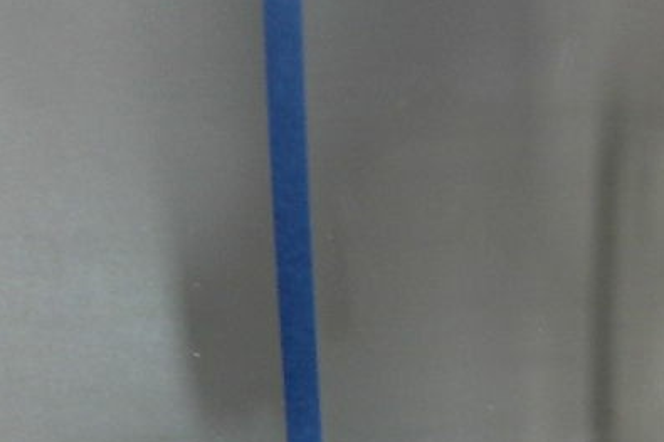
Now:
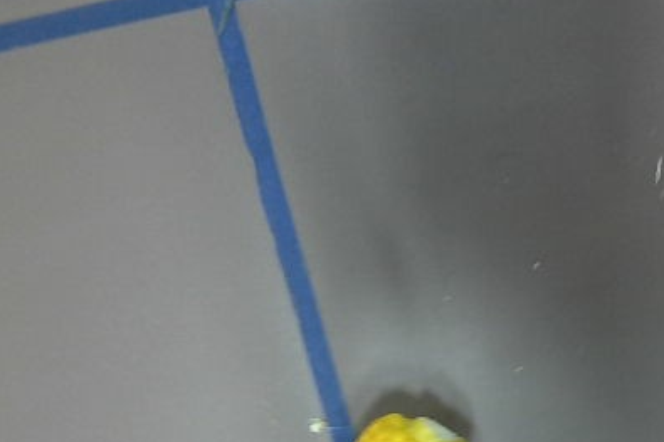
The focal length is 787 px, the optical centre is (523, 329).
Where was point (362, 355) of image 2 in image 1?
out of view
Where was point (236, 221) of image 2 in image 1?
out of view
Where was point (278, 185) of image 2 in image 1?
out of view
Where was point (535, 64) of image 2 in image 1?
out of view
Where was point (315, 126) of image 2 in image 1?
out of view
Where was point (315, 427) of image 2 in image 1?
out of view
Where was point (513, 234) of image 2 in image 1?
out of view
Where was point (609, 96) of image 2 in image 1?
out of view
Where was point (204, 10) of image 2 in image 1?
out of view
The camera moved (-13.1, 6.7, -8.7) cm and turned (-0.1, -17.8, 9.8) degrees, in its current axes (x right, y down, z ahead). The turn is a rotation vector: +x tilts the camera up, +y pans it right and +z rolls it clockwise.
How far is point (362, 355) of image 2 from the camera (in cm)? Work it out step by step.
Match in image 1: out of view, so can't triangulate
Depth ≈ 32.7 cm
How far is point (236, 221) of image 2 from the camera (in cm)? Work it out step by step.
Match in image 1: out of view, so can't triangulate
Depth ≈ 30.9 cm
